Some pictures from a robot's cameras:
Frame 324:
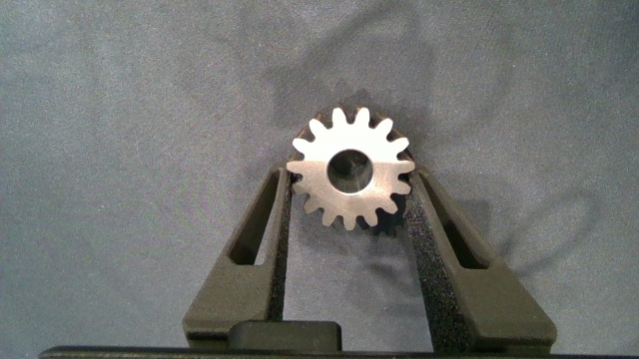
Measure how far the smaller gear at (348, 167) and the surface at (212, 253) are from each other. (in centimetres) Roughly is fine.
7

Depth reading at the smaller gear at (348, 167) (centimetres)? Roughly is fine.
12

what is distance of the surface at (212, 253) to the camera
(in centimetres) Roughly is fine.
14

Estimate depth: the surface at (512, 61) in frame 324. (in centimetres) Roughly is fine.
12

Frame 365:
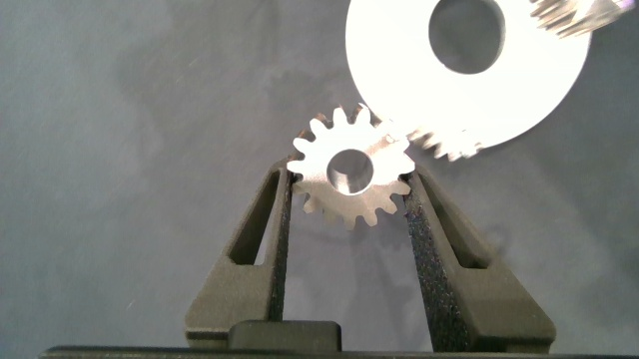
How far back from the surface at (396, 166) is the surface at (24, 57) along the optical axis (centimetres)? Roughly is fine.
10

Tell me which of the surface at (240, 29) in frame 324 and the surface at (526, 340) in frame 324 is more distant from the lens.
surface at (240, 29) in frame 324

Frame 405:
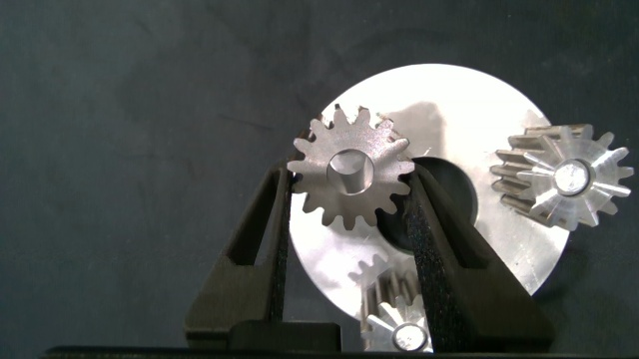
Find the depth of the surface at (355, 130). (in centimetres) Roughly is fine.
10

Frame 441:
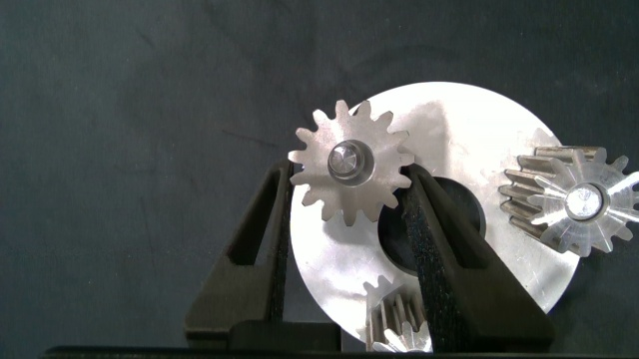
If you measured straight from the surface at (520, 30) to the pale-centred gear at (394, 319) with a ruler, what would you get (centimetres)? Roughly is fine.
15

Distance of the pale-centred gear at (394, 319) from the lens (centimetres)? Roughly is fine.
15

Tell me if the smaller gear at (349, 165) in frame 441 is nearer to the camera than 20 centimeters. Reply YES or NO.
YES.

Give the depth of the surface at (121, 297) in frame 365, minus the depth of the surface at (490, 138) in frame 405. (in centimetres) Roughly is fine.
7

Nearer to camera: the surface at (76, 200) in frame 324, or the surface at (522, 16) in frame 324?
surface at (522, 16) in frame 324

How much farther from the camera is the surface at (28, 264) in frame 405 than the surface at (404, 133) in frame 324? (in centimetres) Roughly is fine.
7

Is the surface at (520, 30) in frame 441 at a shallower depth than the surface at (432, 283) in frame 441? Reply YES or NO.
NO.

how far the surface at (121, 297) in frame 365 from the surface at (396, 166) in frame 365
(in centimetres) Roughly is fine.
22

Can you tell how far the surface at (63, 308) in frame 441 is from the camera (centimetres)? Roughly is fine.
19

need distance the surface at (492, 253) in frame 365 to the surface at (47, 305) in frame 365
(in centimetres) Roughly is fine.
29

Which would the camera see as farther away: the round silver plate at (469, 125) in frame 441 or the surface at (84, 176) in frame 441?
surface at (84, 176) in frame 441

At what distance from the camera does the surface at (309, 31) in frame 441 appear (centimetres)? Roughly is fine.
16

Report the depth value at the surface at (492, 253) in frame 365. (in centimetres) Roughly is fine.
8

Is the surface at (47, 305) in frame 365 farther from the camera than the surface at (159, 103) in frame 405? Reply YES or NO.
YES.

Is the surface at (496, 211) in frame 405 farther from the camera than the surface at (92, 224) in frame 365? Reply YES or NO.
NO.

